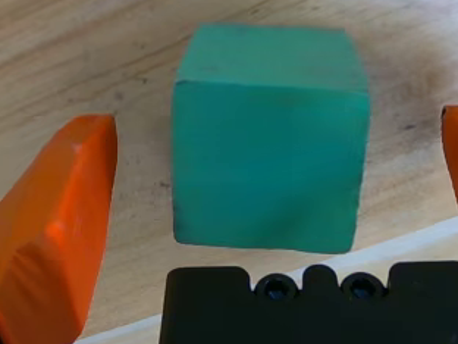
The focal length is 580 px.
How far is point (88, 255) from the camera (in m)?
0.114
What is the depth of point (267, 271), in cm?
18.4
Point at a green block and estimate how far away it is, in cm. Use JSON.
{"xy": [267, 135], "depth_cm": 11.9}
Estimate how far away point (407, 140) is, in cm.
16.3
